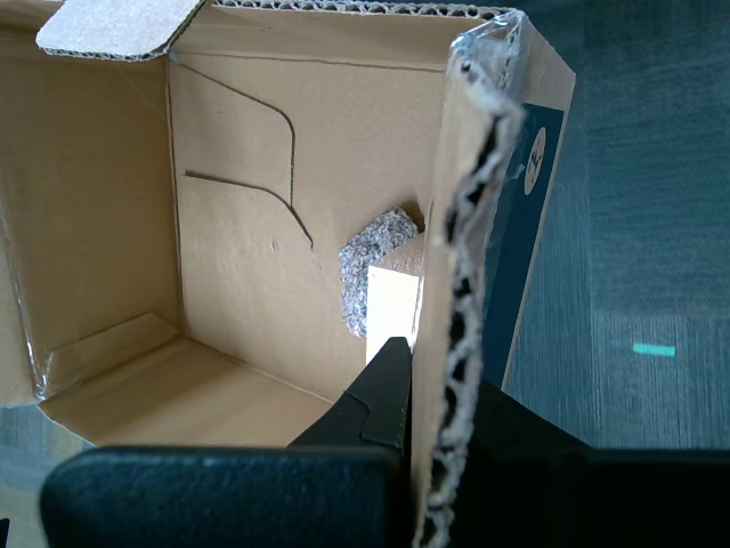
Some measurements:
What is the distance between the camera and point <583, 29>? Approximately 23.1 centimeters.
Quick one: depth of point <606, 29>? Approximately 22.7 centimeters.
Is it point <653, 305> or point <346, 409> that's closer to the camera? Point <346, 409>.
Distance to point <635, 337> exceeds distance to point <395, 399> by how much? Approximately 15.4 centimeters.
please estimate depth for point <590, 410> Approximately 23.8 centimeters.
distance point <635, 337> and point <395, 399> Approximately 20.3 centimeters.
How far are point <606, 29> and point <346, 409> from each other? Approximately 25.2 centimeters.
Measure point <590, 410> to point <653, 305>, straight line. Approximately 6.5 centimeters.
